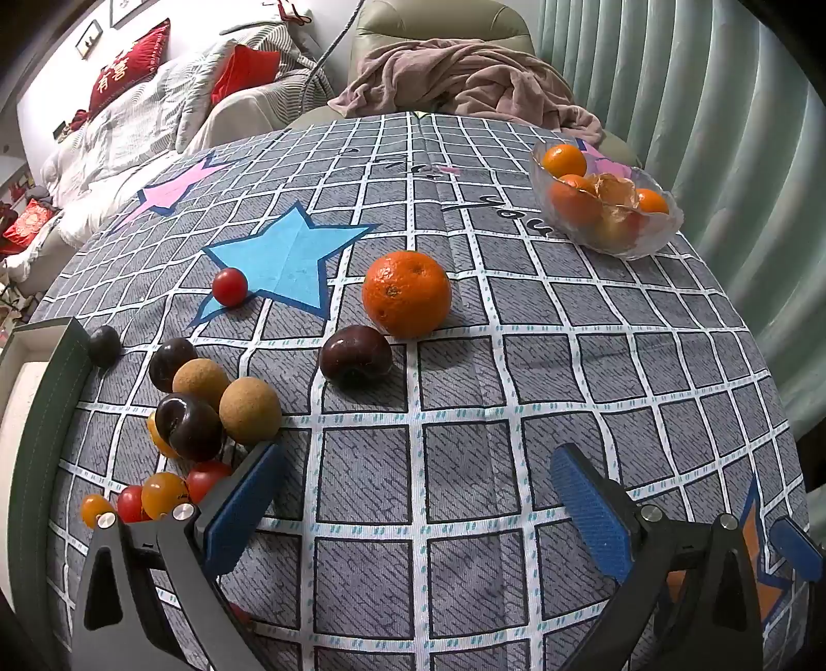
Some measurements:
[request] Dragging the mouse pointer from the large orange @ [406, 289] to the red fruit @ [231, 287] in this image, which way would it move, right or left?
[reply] left
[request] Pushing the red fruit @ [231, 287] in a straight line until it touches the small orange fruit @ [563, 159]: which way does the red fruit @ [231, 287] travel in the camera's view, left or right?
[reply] right
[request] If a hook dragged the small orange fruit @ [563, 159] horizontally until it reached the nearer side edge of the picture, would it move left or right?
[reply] right
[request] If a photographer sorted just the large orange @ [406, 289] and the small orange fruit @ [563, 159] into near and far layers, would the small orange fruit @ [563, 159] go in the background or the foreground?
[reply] the background
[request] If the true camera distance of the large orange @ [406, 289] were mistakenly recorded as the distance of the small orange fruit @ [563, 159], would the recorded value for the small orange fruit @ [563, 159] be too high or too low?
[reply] too low
